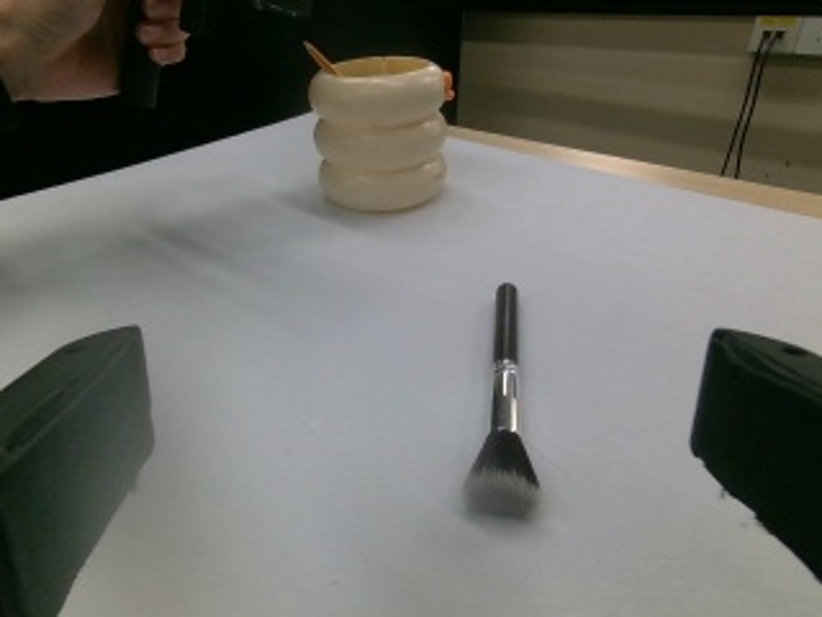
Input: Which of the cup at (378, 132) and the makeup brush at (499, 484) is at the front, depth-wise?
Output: the makeup brush
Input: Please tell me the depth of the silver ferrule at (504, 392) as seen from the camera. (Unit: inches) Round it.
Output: about 9 in
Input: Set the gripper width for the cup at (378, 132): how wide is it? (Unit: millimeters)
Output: about 98 mm
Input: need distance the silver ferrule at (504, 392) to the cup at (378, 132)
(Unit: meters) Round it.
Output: about 0.23 m
